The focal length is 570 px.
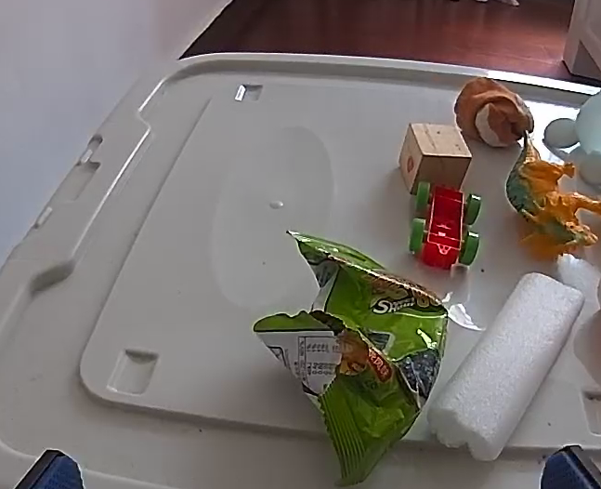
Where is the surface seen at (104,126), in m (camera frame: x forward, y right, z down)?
(0.427, -0.154, -0.095)

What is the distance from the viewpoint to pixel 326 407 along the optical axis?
19.2 centimetres

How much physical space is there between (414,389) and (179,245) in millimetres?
173

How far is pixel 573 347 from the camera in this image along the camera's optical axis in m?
0.269

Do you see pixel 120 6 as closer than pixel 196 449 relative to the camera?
No

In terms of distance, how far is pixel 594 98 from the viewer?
39.0cm

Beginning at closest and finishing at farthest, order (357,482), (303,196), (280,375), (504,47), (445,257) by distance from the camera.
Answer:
(357,482) < (280,375) < (445,257) < (303,196) < (504,47)

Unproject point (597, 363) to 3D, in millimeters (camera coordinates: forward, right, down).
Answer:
(260, 152, 58)

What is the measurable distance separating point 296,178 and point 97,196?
0.132 m

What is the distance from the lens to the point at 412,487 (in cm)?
21.4

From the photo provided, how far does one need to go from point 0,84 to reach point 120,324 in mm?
511

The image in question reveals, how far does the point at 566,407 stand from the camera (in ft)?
0.790

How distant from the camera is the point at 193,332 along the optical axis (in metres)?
0.278

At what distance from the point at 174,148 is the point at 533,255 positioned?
0.259 meters

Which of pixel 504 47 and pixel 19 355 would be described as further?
pixel 504 47

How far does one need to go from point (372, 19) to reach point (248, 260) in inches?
61.16

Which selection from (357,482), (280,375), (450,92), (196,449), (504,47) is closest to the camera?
(357,482)

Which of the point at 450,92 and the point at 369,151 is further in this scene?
the point at 450,92

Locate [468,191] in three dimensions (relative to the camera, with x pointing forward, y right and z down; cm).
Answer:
(37.1, 11.2, -3.6)

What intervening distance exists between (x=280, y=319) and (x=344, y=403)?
0.045 metres

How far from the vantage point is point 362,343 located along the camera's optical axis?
0.196 m

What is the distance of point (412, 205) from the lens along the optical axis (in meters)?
0.359

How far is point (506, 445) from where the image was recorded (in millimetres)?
226
